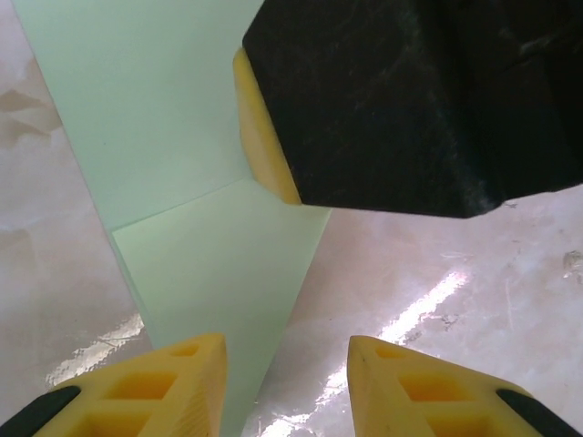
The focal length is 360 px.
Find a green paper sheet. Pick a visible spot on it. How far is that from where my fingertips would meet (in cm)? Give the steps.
Where the fingertips would meet: at (288, 352), depth ≈ 9.4 cm
Green paper sheet: at (217, 263), depth ≈ 12.8 cm
Ahead = object depth - fingertip depth = 12.8 - 9.4 = 3.4 cm
Right of the fingertips ≈ -2.5 cm
Down from the fingertips ≈ -1.9 cm
Total distance = √(ahead² + right² + down²) = √(3.4² + (-2.5)² + (-1.9)²) = 4.6 cm
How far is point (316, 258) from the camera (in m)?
0.133
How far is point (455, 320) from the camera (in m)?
0.139
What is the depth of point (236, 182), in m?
0.131
